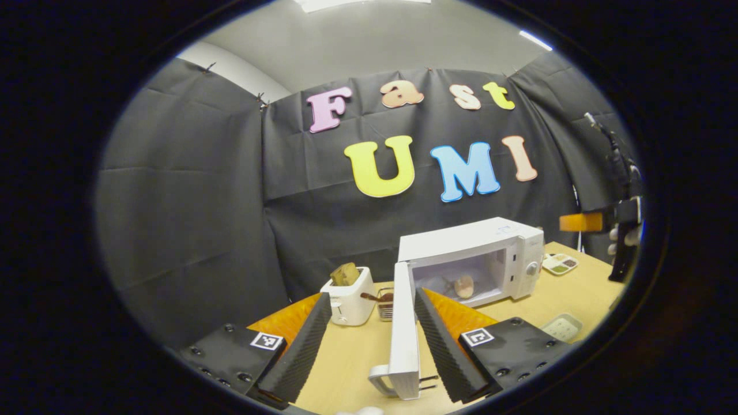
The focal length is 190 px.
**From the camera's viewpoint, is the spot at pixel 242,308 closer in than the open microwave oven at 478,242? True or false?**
False

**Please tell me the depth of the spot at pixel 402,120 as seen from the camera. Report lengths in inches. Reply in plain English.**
Approximately 36.1 inches.

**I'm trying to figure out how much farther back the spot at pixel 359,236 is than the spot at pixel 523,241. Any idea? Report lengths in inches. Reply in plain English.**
Roughly 20.5 inches.

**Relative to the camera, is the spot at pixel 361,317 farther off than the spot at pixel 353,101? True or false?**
False

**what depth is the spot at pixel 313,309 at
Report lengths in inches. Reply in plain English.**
I'd say 4.2 inches.

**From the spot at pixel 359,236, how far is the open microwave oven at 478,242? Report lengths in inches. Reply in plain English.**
Approximately 22.2 inches.

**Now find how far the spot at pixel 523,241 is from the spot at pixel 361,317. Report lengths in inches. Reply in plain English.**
It's about 21.9 inches.

